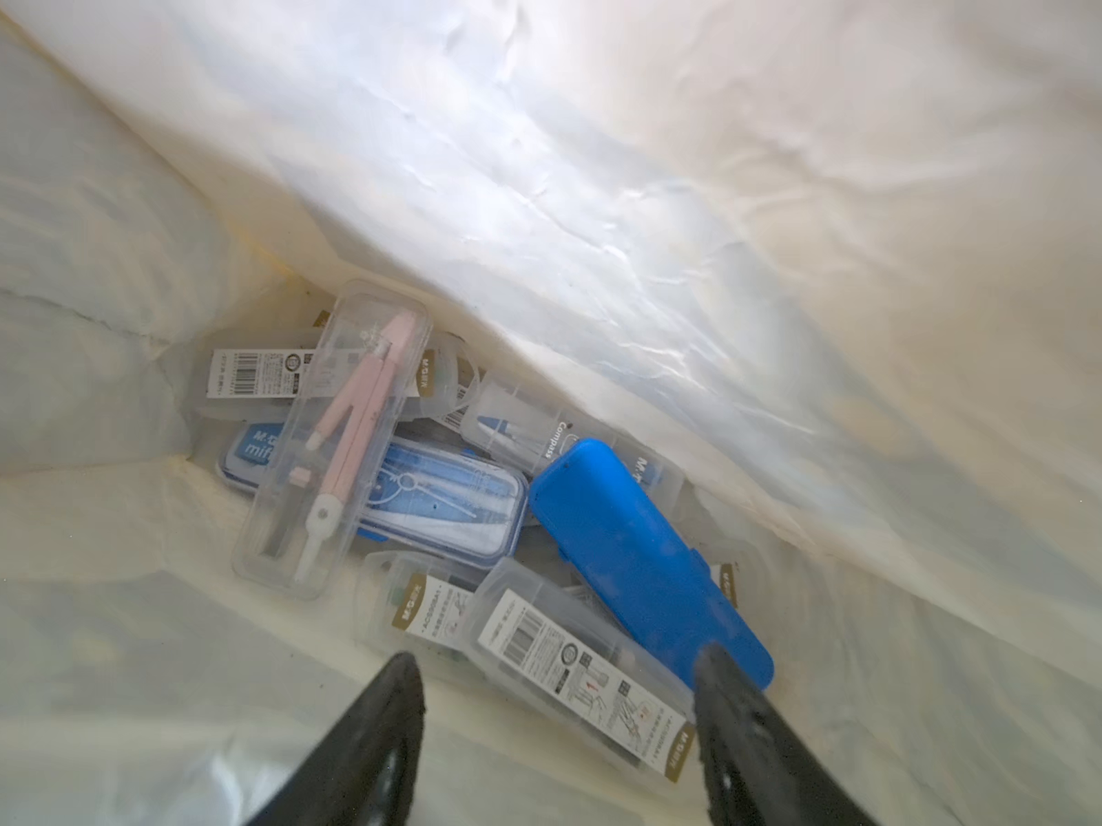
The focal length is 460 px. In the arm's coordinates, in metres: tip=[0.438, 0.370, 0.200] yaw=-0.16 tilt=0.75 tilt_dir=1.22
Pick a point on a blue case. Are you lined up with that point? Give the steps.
Blue case: pixel (648, 565)
Spot straight below the gripper: (510, 606)
Offset right in the picture ≈ 0.061 m
Offset up in the picture ≈ 0.016 m
Picture right, in the arm's axes = (cos(yaw), sin(yaw)) = (cos(-0.16), sin(-0.16)) = (0.987, -0.159)
Picture up, in the arm's axes = (-sin(yaw), cos(yaw)) = (0.159, 0.987)
Move = offset right * picture right + offset up * picture up = 0.061 * (0.987, -0.159) + 0.016 * (0.159, 0.987) = (0.063, 0.006) m
New position = tip + move = (0.438, 0.370) + (0.063, 0.006) = (0.501, 0.376) m
Distance to move = sqrt(0.063^2 + 0.006^2) = 0.063 m
Lined up (within 0.02 m)? 0.063 >= 0.02, so no
